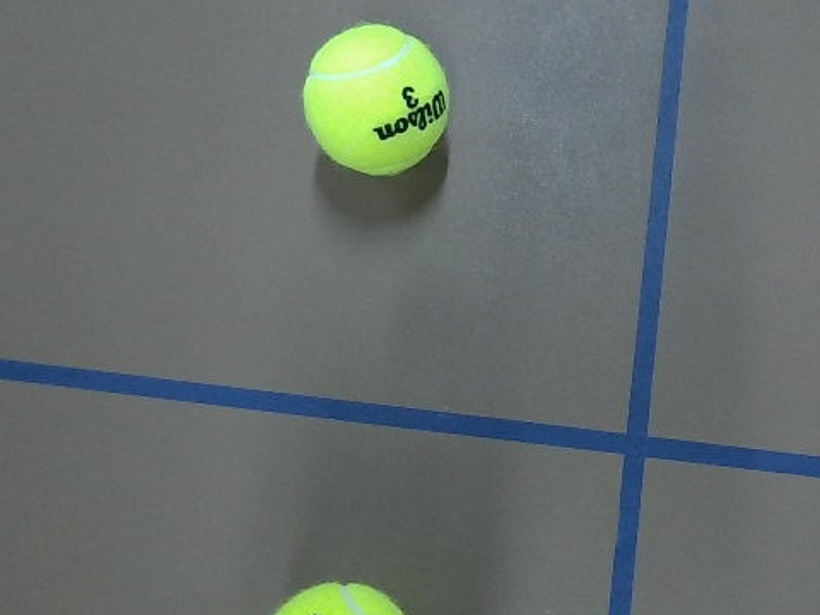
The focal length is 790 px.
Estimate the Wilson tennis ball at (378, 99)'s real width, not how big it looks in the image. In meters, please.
I'd estimate 0.068 meters.

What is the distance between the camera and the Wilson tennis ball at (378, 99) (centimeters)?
I'd estimate 35.2 centimeters.

